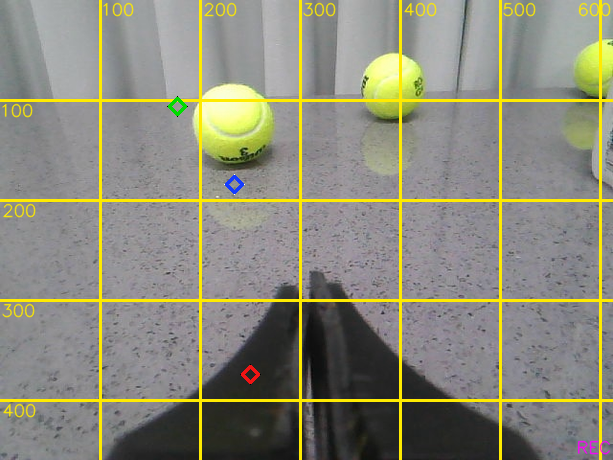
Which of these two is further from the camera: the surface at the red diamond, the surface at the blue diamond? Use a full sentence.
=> Of the surface at the red diamond and the surface at the blue diamond, the one farther from the camera is the surface at the blue diamond.
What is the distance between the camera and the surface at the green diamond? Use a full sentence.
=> The distance between the camera and the surface at the green diamond comes out to 61.9 cm.
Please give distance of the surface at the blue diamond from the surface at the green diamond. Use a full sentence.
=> Taking depth into account, the surface at the blue diamond and the surface at the green diamond are 28.4 cm apart.
